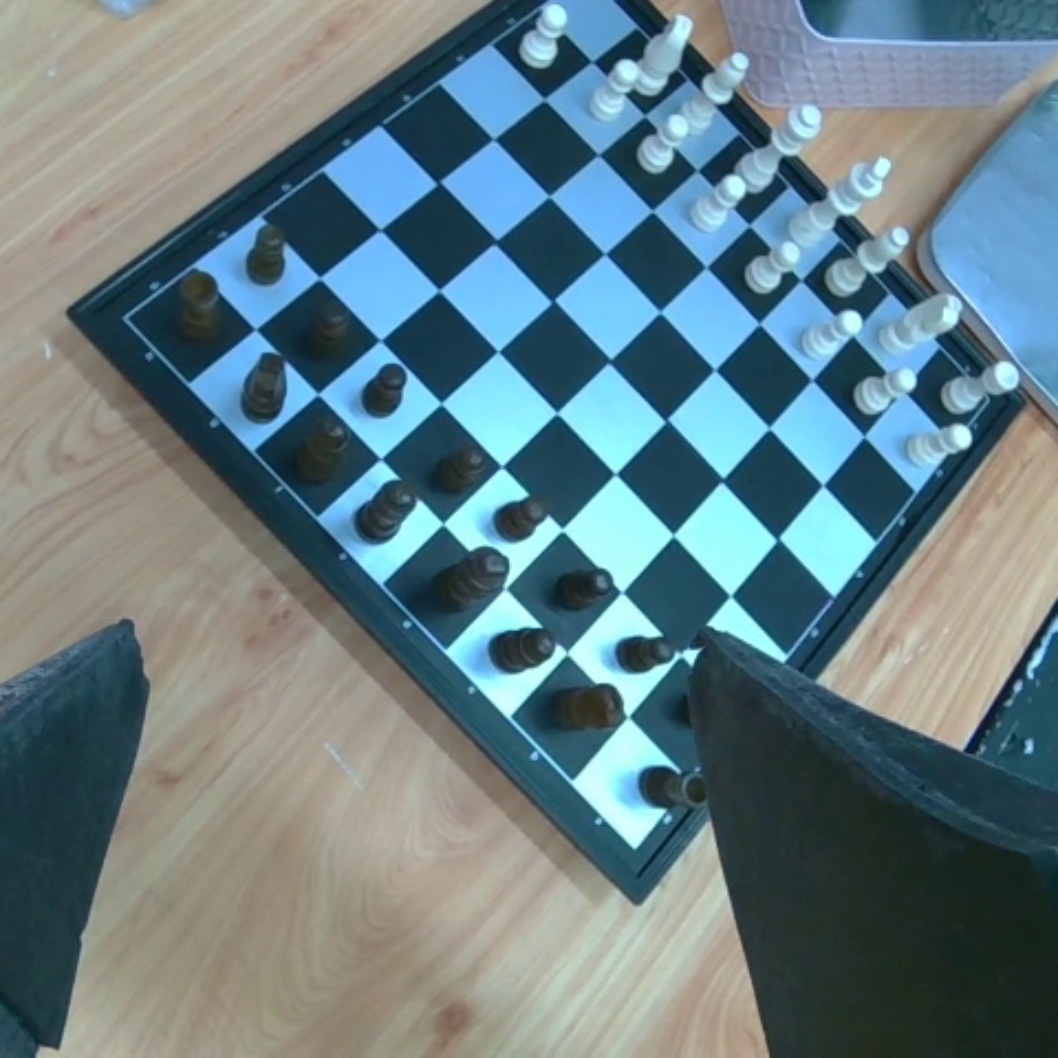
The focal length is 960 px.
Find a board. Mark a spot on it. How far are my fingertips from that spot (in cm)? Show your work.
Where the fingertips would meet: pixel (415, 649), depth ≈ 14.9 cm
Board: pixel (527, 276), depth ≈ 41.2 cm
Ahead = object depth − fingertip depth = 41.2 − 14.9 = 26.3 cm
Right of the fingertips ≈ 4.6 cm
Down from the fingertips ≈ -13.0 cm
Distance = √(ahead² + right² + down²) = √(26.3² + 4.6² + (-13.0)²) = 29.7 cm
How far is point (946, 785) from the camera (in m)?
0.088
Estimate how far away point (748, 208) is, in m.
0.450
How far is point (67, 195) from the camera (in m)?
0.392
